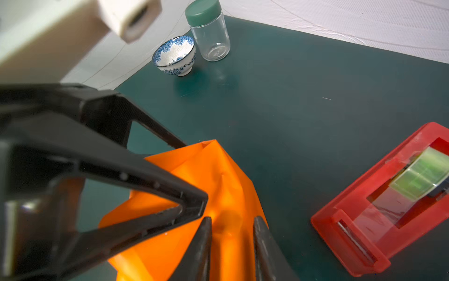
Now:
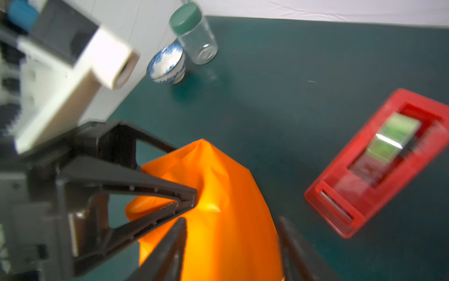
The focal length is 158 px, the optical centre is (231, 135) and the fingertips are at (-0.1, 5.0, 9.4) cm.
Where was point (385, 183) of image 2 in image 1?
[411, 223]
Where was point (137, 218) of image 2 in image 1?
[122, 221]
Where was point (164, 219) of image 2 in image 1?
[158, 228]
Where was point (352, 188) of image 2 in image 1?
[372, 222]
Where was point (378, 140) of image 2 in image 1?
[406, 173]
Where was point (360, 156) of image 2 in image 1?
[383, 188]
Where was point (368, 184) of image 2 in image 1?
[391, 221]
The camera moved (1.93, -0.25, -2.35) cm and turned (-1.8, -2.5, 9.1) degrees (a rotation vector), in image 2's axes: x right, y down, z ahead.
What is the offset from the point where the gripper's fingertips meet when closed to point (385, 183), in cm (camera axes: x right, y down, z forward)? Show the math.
Match in image 1: (411, 223)
Lens distortion: small
Without the rotation = (411, 223) rotated by (1.8, 2.5, -9.1) degrees = (437, 190)
Shift in x = 437 - 385 = 52 px
Pixels from centre = 437 - 231 = 206 px
Depth = (focal length * move right - pixels from centre * move ahead) / shift = (158 * 1.93 - 206 * (-2.35)) / 52 = (304.94 - (-484.1)) / 52 = 789.04 / 52 = 15.2 cm
Right of the camera ≈ 14.8 cm
Down from the camera ≈ 4.3 cm
Offset = (right, down, depth) - fingertips = (14.8, 4.3, 15.2) - (-0.1, 5.0, 9.4) = (14.9, -0.7, 5.8) cm
Between the fingers? no
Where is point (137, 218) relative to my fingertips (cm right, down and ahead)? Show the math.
Match in image 1: (122, 221)
Lens distortion: small
Without the rotation = (122, 221) rotated by (1.8, 2.5, -9.1) degrees = (147, 227)
Shift in x = 147 - 137 = 10 px
Pixels from centre = 147 - 231 = -84 px
Depth = (focal length * move right - pixels from centre * move ahead) / shift = (158 * 1.93 - (-84) * (-2.35)) / 10 = (304.94 - 197.4) / 10 = 107.54 / 10 = 10.8 cm
Right of the camera ≈ -6.5 cm
Down from the camera ≈ 5.3 cm
Offset = (right, down, depth) - fingertips = (-6.5, 5.3, 10.8) - (-0.1, 5.0, 9.4) = (-6.4, 0.3, 1.4) cm
Between the fingers? no
